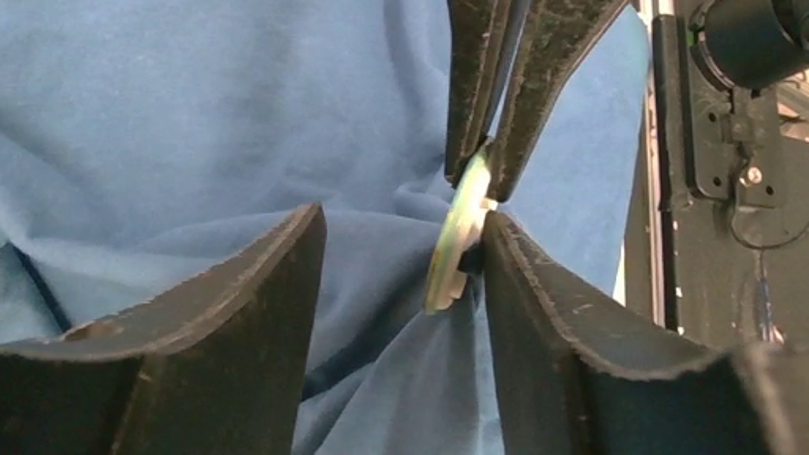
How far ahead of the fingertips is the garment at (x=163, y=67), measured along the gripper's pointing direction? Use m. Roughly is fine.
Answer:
0.13
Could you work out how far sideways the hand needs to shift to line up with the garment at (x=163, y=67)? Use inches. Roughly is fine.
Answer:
left by 5
